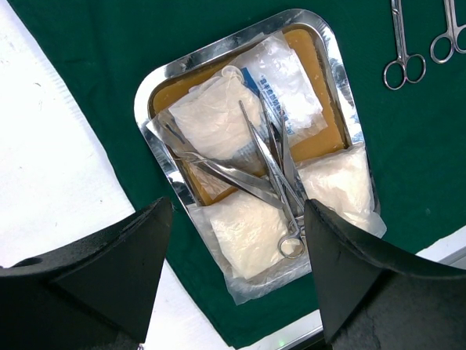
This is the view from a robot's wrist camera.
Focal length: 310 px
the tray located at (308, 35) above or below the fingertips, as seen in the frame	above
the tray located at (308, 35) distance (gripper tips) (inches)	7.7
